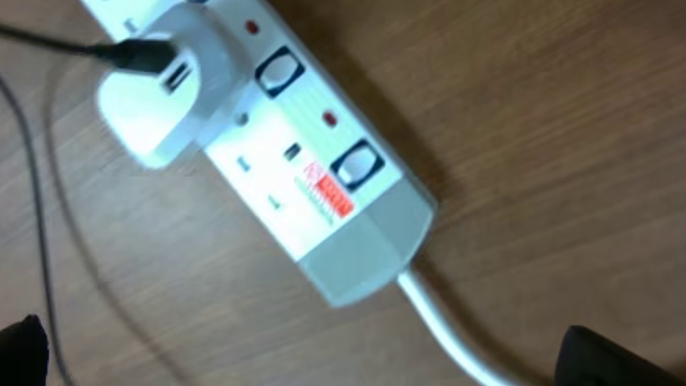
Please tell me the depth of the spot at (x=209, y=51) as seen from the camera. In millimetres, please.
200
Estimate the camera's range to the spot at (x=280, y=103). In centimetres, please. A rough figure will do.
23
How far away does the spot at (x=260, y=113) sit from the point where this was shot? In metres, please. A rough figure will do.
0.23
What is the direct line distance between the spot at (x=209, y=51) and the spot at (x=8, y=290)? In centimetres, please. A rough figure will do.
25
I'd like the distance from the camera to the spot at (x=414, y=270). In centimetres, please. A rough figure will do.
26
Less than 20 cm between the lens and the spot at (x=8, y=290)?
no
